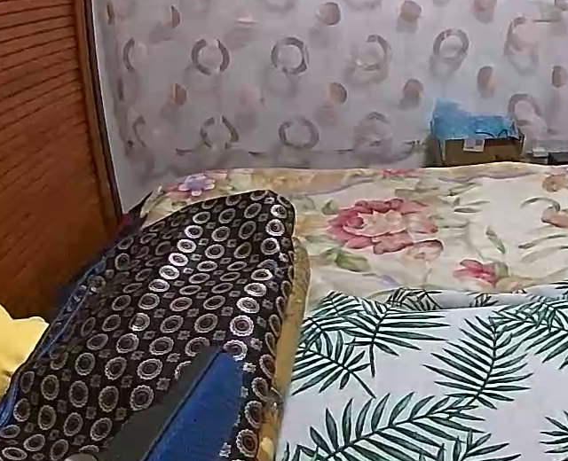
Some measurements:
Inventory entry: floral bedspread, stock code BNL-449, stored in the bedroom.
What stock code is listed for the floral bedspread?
The stock code listed is BNL-449.
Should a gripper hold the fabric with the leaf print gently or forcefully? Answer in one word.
Gently
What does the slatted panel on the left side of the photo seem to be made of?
It seems to be made of wood.
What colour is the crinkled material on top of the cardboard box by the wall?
It is light blue.
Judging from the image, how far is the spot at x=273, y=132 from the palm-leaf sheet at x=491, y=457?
about 201.0 cm
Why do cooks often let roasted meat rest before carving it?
Resting helps the meat hold on to more of its juices when it is cut.
